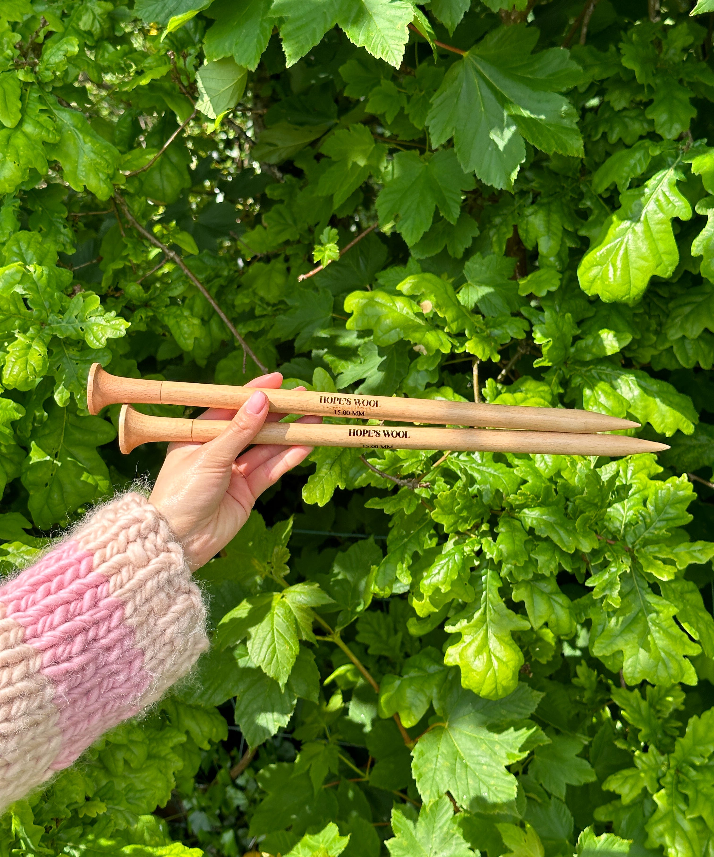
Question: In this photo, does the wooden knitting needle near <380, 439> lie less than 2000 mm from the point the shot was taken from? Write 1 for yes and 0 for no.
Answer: 1

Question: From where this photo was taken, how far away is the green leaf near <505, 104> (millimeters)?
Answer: 828

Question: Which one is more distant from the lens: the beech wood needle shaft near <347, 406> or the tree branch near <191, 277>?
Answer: tree branch

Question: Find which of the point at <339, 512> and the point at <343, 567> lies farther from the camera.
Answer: point at <339, 512>

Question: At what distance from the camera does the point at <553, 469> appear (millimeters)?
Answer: 805

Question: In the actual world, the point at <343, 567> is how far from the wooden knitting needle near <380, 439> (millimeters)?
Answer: 225

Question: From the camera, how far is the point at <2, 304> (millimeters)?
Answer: 787

